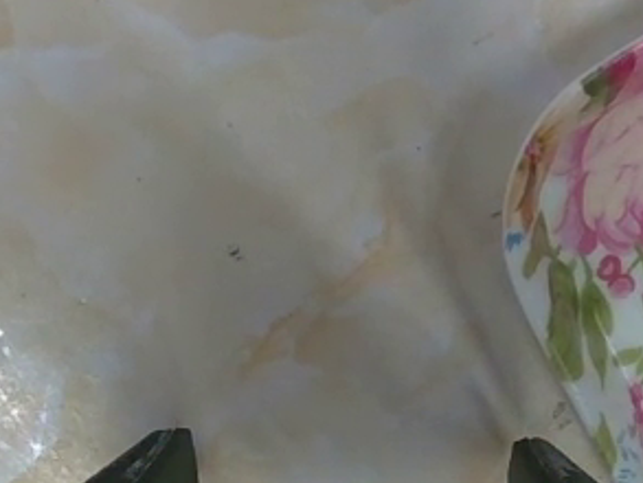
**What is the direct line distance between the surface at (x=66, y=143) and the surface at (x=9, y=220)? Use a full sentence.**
The straight-line distance between the surface at (x=66, y=143) and the surface at (x=9, y=220) is 0.6 inches.

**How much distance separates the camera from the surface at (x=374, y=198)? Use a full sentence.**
From the viewpoint of this photo, the surface at (x=374, y=198) is 5.6 inches away.

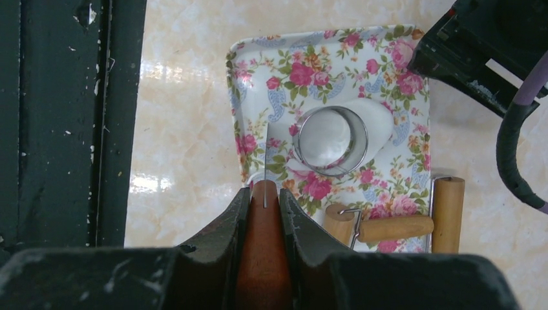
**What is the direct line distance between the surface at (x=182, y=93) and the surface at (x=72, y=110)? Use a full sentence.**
The straight-line distance between the surface at (x=182, y=93) and the surface at (x=72, y=110) is 4.1 inches.

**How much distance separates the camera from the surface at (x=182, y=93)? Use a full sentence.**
From the viewpoint of this photo, the surface at (x=182, y=93) is 10.9 inches away.

